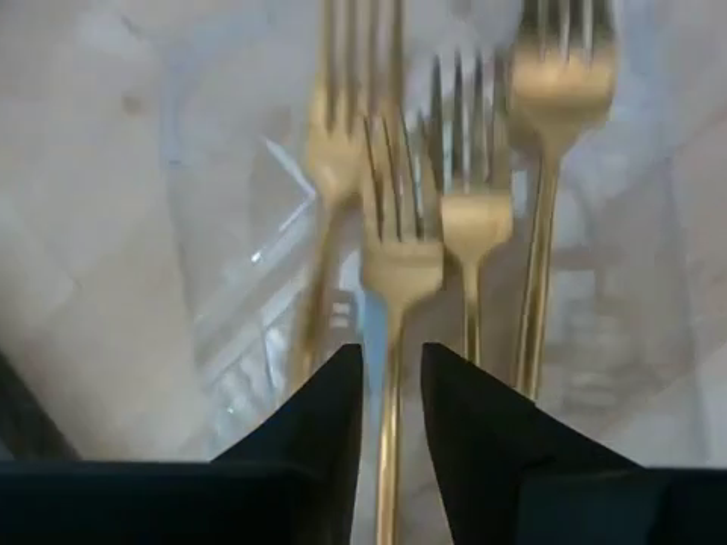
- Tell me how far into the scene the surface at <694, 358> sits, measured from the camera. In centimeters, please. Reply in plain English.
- The surface at <694, 358> lies at roughly 13.8 cm from the camera.
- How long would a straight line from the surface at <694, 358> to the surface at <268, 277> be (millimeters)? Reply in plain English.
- The surface at <694, 358> and the surface at <268, 277> are 123 mm apart.
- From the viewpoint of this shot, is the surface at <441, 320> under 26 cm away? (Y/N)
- Y
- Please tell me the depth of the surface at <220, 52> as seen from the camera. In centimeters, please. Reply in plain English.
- The z-distance from the camera to the surface at <220, 52> is 15.0 cm.
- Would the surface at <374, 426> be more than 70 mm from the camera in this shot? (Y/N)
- Y
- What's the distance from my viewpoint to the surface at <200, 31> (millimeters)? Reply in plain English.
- The camera sees the surface at <200, 31> at a depth of 155 mm.
